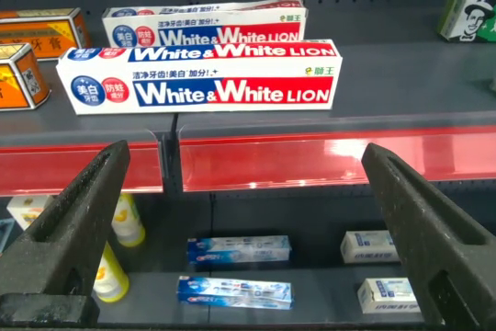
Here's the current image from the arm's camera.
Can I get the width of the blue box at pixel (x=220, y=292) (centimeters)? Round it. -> Maybe 5 cm.
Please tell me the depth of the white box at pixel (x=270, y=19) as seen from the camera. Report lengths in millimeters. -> I'd estimate 304 mm.
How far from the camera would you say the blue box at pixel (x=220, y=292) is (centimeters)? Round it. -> Depth: 53 cm.
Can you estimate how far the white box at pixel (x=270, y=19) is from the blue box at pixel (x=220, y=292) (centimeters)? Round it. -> I get 44 cm.
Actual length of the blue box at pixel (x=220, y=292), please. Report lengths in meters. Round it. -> That's around 0.20 m.
